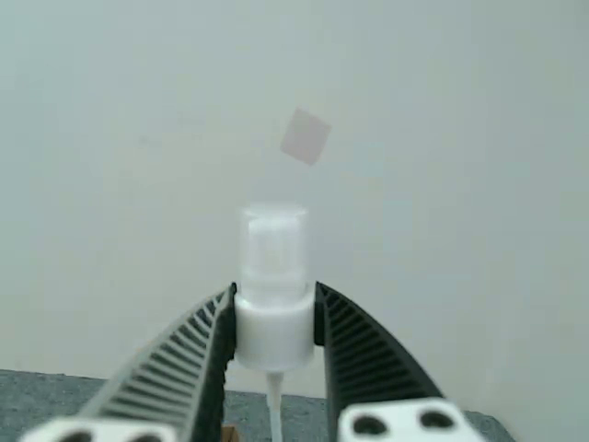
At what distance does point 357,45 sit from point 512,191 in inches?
11.60

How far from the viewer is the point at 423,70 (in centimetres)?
50.8

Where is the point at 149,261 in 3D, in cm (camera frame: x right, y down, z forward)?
(-17.7, 4.5, 51.0)

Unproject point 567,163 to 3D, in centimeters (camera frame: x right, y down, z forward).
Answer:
(37.9, -8.5, 57.5)

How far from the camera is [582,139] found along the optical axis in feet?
1.86

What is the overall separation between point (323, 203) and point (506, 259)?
0.29 m

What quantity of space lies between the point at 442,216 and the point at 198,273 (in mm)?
338

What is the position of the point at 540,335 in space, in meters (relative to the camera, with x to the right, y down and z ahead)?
(0.377, 0.169, 0.634)

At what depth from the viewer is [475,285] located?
2.011 ft

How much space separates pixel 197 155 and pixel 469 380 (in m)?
0.54

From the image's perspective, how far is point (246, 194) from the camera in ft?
1.68

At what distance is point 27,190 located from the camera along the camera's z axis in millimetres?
451

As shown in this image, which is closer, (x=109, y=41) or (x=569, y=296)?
(x=109, y=41)

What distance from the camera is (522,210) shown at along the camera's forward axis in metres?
0.59

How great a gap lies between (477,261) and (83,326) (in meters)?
0.54

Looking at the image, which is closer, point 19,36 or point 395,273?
point 19,36

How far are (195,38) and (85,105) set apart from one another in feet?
0.45

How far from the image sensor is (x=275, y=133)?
496mm

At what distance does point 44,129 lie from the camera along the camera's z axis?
17.39 inches

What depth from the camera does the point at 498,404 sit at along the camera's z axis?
66.5 cm
